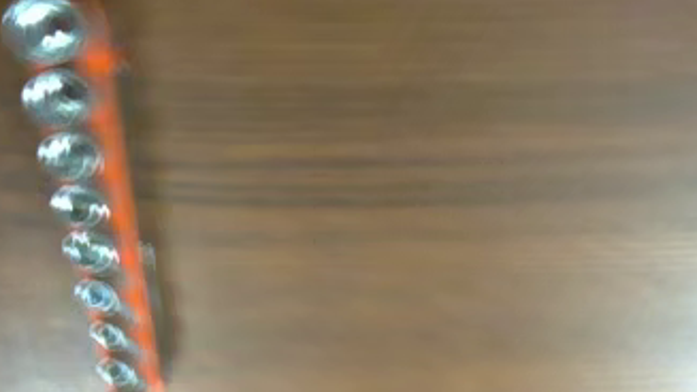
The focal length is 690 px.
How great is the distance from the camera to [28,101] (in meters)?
0.174

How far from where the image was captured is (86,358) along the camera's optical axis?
0.706ft

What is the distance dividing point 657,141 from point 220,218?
0.410 feet

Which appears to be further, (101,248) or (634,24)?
(101,248)

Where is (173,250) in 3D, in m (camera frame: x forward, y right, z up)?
(0.203, -0.051, -0.016)

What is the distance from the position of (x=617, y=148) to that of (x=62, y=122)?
148 millimetres

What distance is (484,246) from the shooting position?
0.202 metres

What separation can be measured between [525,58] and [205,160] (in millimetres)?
90

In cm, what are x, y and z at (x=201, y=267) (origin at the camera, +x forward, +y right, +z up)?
(20.5, -4.3, -2.1)

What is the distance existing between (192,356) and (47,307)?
0.045m

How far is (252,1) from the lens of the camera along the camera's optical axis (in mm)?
180

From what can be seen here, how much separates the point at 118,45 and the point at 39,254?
0.066 metres

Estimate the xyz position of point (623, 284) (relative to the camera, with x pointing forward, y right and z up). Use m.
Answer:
(0.206, 0.084, -0.027)

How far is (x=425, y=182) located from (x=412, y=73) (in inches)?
1.20

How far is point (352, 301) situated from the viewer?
20.8 cm

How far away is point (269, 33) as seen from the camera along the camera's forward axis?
182 mm

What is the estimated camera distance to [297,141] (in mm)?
192

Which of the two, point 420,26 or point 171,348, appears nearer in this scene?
point 420,26

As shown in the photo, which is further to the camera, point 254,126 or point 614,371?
point 614,371

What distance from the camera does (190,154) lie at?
0.193 meters

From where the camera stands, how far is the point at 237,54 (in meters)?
0.184
